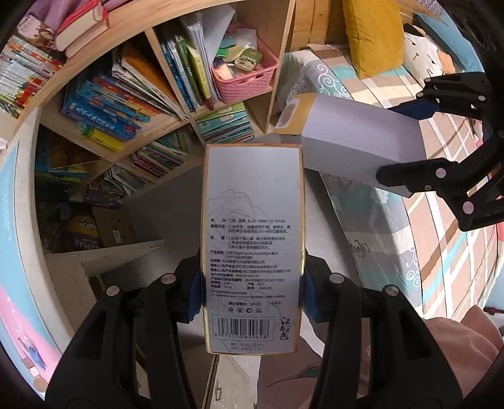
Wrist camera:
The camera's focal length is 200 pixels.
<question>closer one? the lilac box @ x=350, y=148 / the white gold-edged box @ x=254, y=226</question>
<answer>The white gold-edged box.</answer>
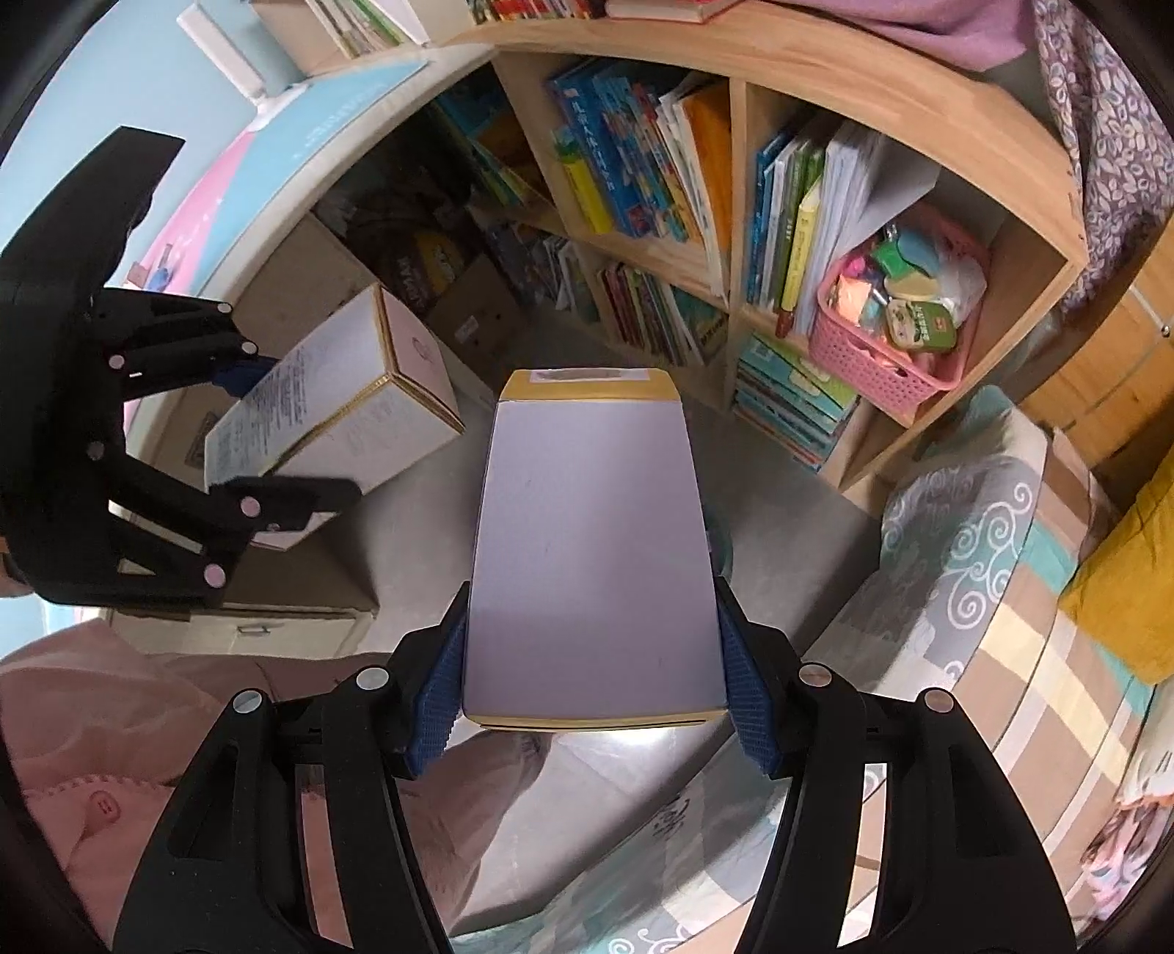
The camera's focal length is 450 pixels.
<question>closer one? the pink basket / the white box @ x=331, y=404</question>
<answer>The white box.</answer>
